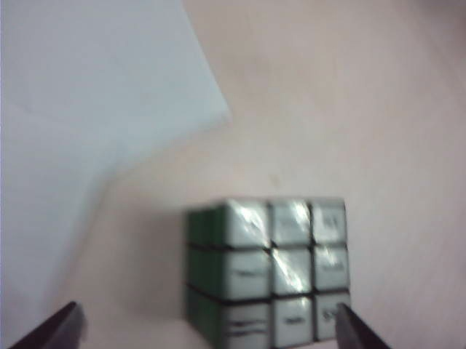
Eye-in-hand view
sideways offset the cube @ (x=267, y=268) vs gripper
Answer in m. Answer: right by 0.020 m
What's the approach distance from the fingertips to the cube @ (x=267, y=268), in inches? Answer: 1.1 in
